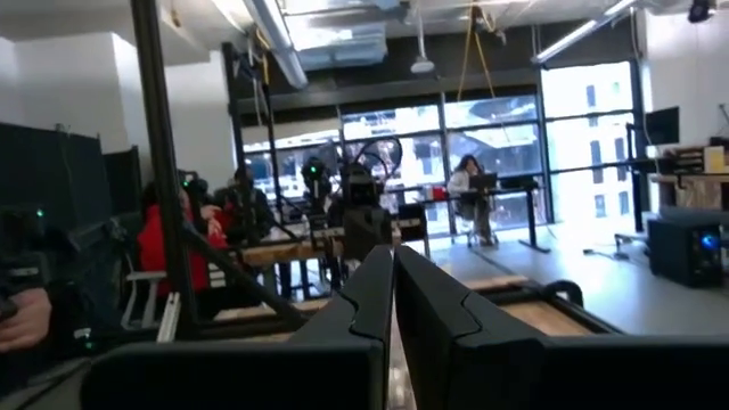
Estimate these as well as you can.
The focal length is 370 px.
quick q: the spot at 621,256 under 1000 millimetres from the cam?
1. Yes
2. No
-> 2
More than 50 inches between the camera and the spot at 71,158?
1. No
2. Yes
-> 2
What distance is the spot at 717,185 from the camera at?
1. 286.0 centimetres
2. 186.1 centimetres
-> 1
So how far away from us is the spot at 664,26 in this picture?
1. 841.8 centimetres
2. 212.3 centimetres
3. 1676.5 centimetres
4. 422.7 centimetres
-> 4
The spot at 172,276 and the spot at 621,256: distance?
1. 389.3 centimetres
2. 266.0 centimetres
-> 1
